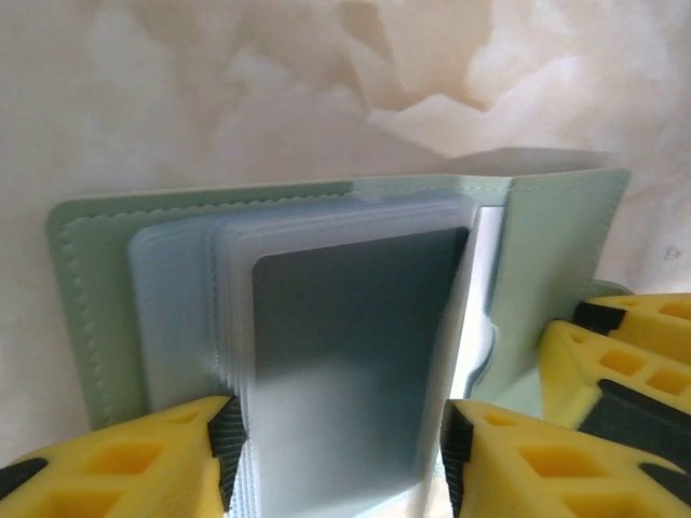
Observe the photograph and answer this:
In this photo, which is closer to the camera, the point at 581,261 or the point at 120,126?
the point at 120,126

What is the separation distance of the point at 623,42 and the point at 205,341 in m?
0.138

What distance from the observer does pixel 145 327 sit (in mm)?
83

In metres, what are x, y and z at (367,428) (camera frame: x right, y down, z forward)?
(0.008, 0.046, 0.118)

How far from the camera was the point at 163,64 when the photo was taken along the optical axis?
71 mm

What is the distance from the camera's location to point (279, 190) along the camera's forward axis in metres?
0.087

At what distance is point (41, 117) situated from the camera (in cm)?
6.6

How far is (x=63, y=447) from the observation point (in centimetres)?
6.7

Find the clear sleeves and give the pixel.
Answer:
[178,324]

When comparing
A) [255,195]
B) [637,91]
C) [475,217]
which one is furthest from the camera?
[637,91]

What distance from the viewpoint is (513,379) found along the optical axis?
14.8cm

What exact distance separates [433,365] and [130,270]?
83mm

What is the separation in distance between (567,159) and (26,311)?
0.463 feet

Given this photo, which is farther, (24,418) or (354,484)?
(354,484)

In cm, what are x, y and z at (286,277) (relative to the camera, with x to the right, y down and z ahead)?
(-1.1, 0.3, 8.9)

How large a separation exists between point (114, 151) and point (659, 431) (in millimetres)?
130

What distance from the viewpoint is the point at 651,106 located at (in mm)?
137

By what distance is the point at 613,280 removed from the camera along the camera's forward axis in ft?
0.551
